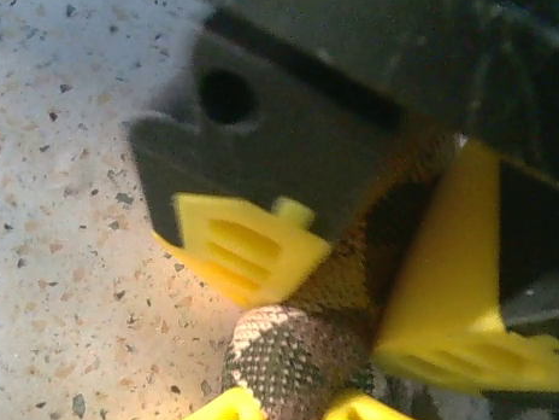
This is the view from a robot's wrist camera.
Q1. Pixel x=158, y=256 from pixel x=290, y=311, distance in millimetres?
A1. 41 mm

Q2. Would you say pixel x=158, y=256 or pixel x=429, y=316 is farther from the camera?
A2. pixel x=158, y=256

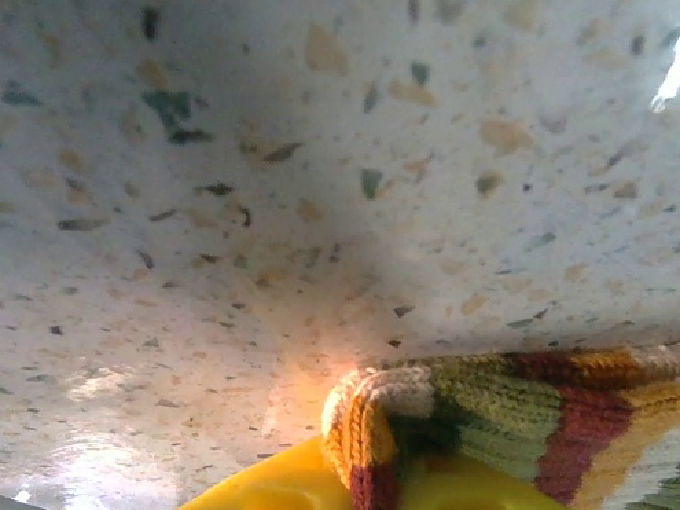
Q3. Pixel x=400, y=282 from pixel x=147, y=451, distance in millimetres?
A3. 73 mm

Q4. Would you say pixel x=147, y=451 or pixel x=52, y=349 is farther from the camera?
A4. pixel x=147, y=451

